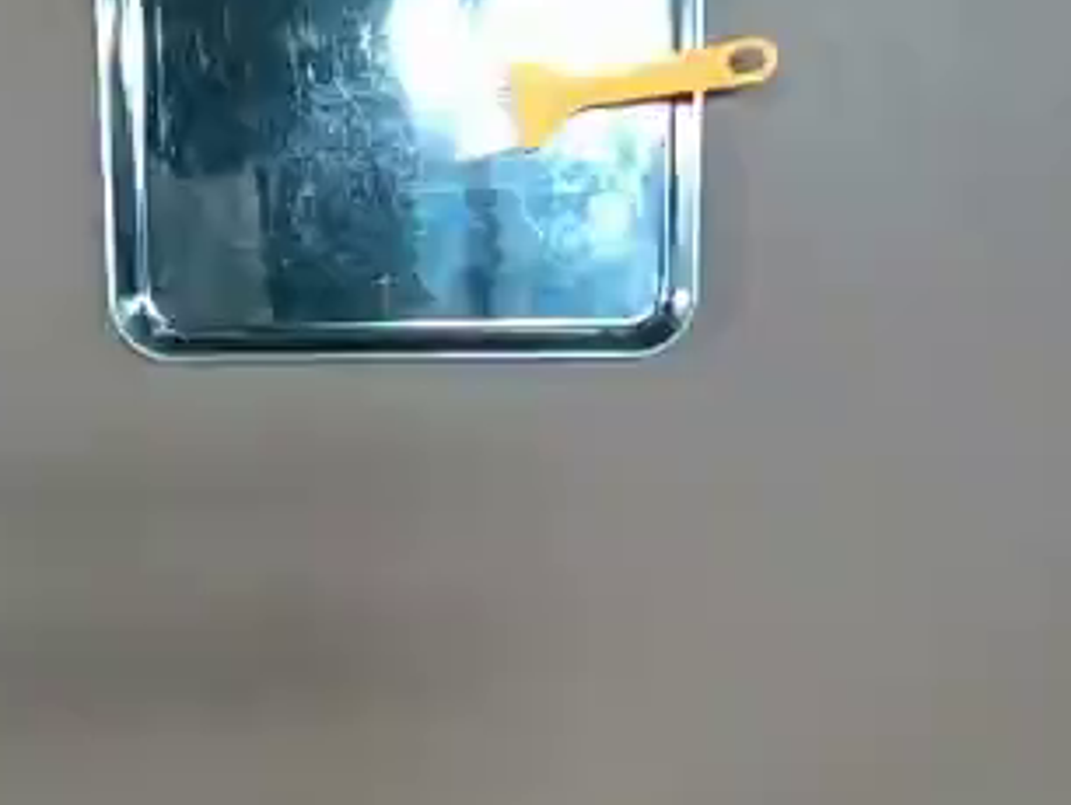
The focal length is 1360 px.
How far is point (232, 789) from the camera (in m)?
0.66
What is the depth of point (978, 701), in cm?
64.4
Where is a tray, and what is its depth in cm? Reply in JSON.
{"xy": [400, 316], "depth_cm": 62.8}
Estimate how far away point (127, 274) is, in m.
0.62
